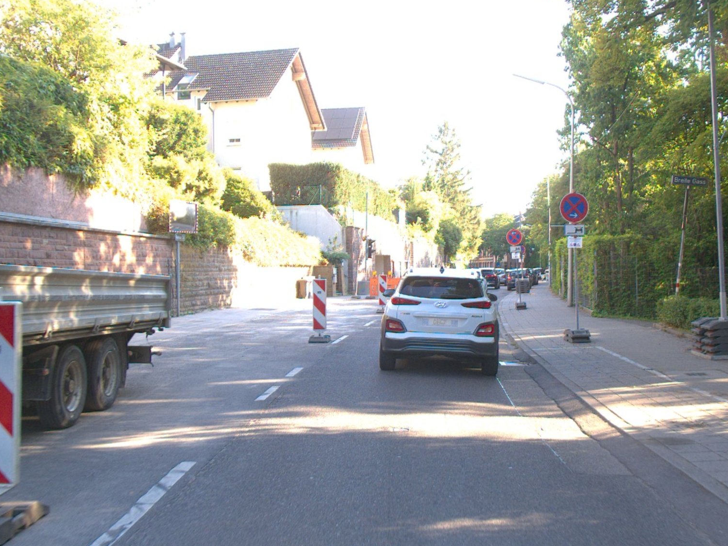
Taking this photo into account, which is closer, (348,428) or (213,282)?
(348,428)

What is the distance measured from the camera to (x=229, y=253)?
2948 centimetres

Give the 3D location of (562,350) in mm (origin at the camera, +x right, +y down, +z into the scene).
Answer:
(3674, 1367, 14294)

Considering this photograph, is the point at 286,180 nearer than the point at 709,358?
No

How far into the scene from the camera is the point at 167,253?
2375 cm

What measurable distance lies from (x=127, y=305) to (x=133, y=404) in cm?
111

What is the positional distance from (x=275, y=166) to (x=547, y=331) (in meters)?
32.4

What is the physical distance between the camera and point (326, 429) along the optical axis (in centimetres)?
747

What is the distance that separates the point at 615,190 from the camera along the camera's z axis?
31.2 metres

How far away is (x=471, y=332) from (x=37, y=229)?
33.3 ft

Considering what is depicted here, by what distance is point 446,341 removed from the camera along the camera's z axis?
1097 centimetres

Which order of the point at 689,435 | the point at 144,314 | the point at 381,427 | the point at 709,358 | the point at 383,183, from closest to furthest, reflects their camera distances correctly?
the point at 689,435 < the point at 381,427 < the point at 144,314 < the point at 709,358 < the point at 383,183

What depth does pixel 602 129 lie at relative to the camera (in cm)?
2723

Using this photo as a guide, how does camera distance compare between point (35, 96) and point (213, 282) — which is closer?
point (35, 96)

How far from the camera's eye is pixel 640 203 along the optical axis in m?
33.5

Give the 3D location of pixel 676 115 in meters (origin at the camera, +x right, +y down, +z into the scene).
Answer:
(10.19, -4.90, 24.99)

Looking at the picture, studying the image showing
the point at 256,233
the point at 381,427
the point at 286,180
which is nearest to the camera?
the point at 381,427

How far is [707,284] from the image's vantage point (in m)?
25.9

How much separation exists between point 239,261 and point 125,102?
30.0ft

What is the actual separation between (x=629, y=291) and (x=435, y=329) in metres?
16.1

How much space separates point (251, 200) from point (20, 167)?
28.5m

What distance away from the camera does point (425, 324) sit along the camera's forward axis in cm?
1082

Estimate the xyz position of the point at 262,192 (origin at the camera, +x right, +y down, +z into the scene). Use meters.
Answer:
(-5.87, -4.42, 45.16)
